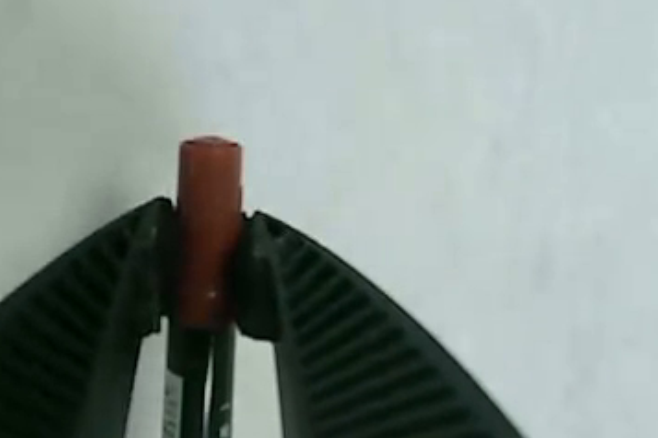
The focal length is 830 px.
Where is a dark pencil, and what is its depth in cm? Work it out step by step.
Pixel: (205, 183)
Opposite edges: (169, 347), (233, 350)
Size in the image = sqrt((233 - 169)**2 + (350 - 347)**2) = 64 px
Actual size ~ 1.0 cm
Depth = focal length * actual size / size in the image = 830 * 1.0 / 64 = 13.0 cm
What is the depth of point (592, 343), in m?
0.16
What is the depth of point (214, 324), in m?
0.13
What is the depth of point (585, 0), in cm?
14.6
